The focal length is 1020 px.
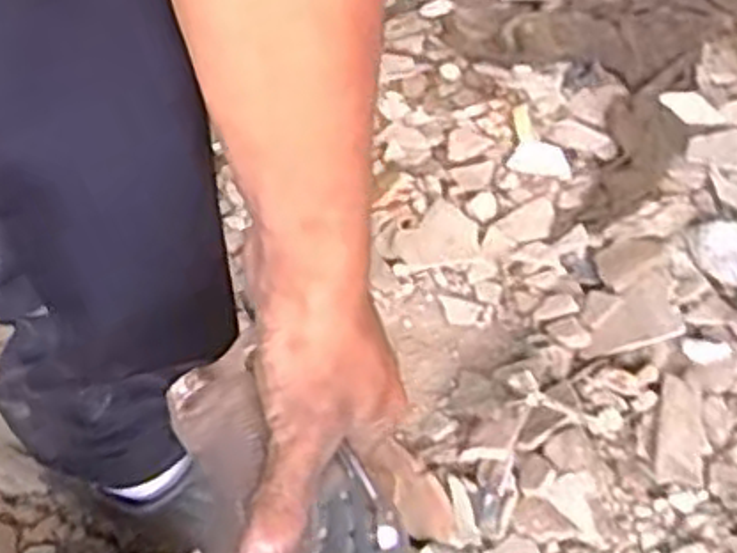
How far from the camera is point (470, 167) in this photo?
1.00 metres

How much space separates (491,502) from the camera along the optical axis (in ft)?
2.33

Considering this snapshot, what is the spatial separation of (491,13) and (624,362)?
56.1 centimetres

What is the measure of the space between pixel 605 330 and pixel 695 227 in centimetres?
15.9

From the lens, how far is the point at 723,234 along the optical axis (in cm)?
89.7

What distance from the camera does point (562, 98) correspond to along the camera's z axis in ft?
3.60

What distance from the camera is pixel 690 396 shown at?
783 mm

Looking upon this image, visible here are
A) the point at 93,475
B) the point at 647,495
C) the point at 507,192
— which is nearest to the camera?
the point at 93,475

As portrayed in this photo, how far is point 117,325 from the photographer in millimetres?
494

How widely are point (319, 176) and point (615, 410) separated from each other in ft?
1.52

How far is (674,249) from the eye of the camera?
91.3 cm

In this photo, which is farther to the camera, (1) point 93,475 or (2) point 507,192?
(2) point 507,192

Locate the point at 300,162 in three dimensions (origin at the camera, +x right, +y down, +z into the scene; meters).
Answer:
(-0.024, -0.040, 0.354)

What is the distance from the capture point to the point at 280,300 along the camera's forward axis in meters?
0.40

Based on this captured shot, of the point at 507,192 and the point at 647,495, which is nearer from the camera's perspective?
the point at 647,495

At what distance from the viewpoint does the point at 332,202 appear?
1.213 ft

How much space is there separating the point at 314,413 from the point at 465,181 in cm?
61.9

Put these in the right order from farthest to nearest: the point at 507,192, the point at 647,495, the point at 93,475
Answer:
the point at 507,192 → the point at 647,495 → the point at 93,475

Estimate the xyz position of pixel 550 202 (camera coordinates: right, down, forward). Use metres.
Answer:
(0.164, -0.069, 0.965)

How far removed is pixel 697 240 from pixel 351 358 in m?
0.58

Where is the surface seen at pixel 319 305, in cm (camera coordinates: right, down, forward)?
(-2.0, 1.1, 39.5)

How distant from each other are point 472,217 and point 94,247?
53.2cm
